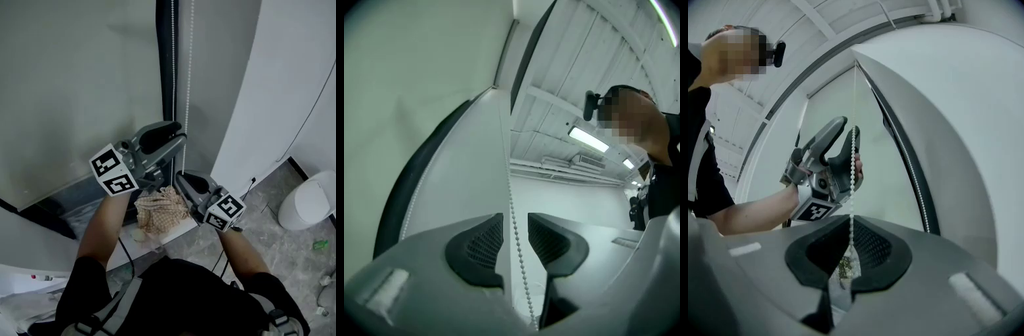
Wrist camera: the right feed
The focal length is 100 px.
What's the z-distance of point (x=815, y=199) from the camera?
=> 0.137 meters or so.
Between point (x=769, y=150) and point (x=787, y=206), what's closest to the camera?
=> Going with point (x=787, y=206).
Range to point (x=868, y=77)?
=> Roughly 0.609 meters from the viewpoint.
